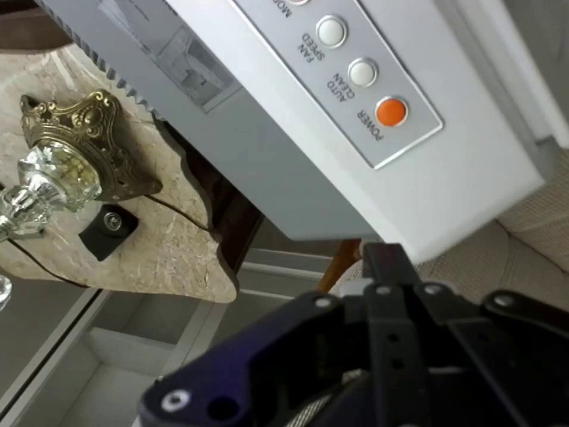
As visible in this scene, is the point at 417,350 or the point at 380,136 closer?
the point at 417,350

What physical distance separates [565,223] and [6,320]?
57.77 inches

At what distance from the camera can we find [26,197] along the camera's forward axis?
59.9cm

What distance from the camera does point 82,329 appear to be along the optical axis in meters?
1.50

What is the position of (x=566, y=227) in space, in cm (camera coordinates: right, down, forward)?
(46.6, 2.3, 69.4)

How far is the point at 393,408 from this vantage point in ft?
0.24

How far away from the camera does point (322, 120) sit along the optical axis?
23.8cm

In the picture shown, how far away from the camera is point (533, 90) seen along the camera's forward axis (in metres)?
0.22

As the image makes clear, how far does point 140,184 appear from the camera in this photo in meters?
0.70

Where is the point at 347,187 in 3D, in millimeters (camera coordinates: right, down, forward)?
(38, -16, 262)

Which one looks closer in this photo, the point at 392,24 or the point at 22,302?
the point at 392,24

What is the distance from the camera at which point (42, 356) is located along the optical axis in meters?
1.39

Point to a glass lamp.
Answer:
(58, 169)

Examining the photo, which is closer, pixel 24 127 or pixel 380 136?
pixel 380 136

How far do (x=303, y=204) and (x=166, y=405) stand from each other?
10.41 inches

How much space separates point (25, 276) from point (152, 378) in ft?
2.56

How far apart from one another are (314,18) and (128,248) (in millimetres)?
766

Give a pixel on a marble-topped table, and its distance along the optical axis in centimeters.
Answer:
(162, 255), 86.6 centimeters

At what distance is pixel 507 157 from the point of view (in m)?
0.23
